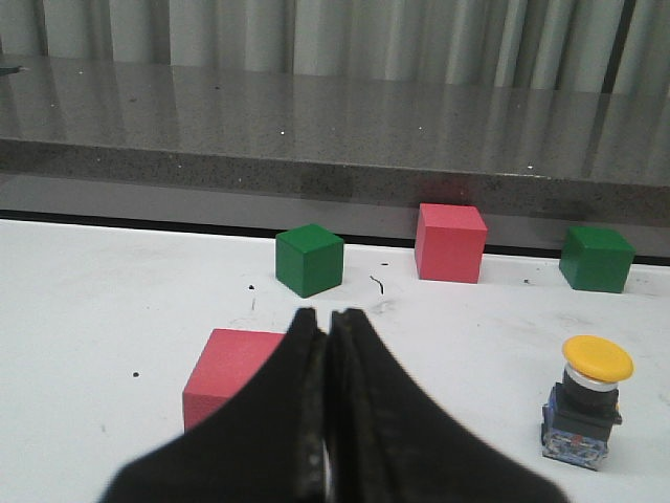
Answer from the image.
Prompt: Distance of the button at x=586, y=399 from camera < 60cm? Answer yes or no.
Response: Yes

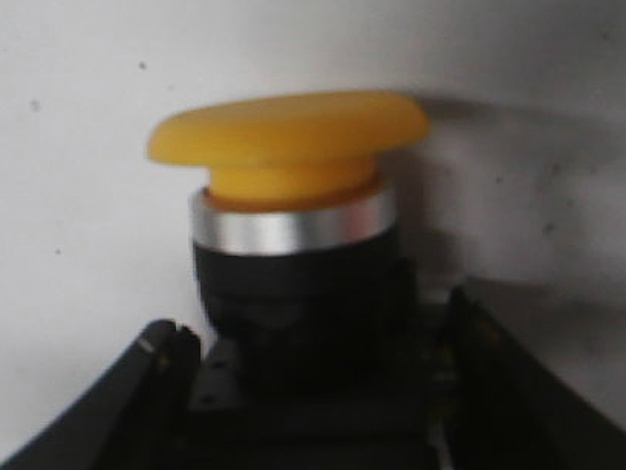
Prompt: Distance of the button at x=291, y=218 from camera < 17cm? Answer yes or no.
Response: Yes

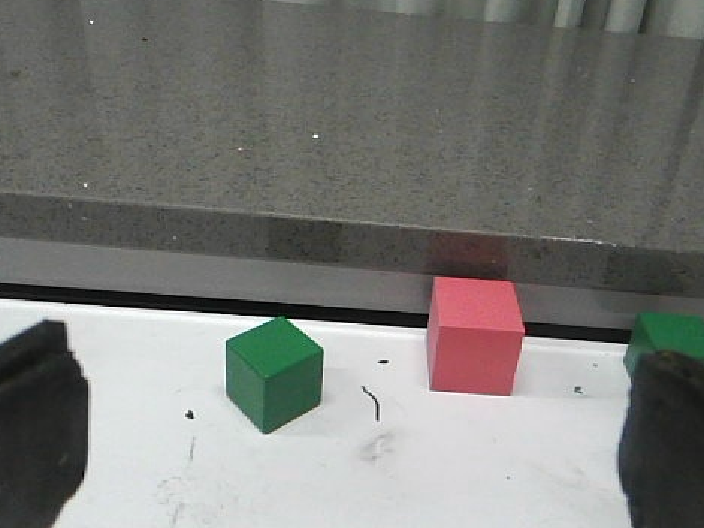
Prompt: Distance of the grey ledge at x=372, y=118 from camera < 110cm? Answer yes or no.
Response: Yes

